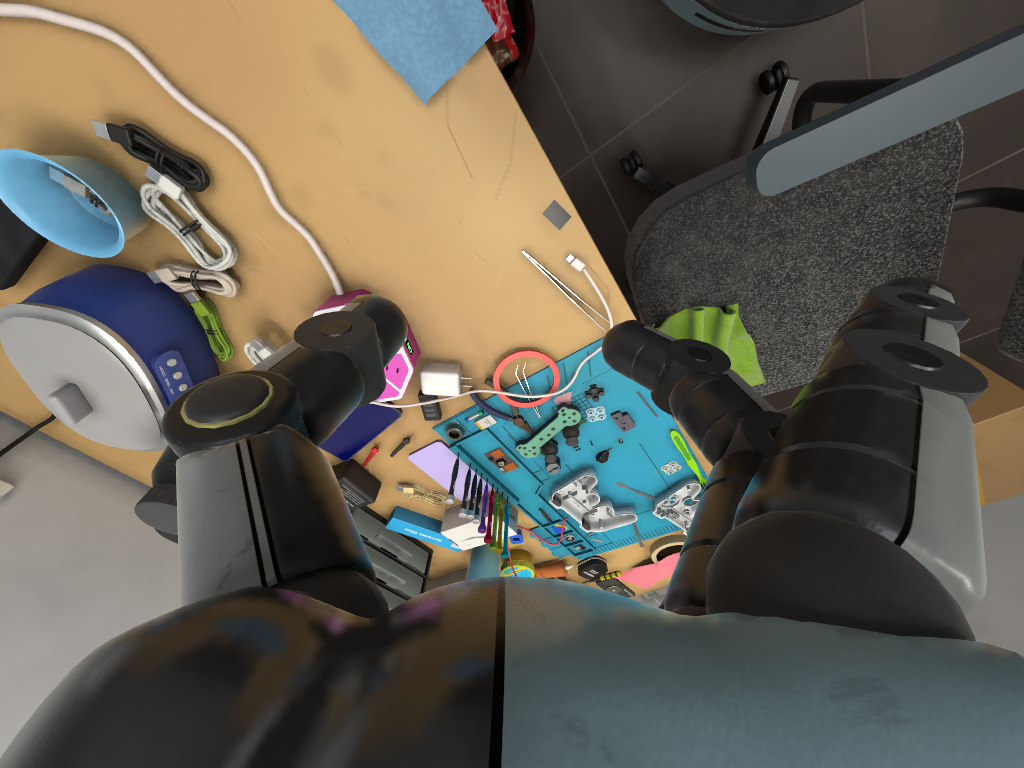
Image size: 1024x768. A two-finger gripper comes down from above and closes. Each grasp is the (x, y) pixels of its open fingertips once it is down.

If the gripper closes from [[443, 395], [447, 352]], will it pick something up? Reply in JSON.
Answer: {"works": true}

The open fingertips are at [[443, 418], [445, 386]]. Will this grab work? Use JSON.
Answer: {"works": false, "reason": "finger_hits_object"}

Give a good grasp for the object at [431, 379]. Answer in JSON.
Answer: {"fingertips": [[449, 350], [451, 398]]}

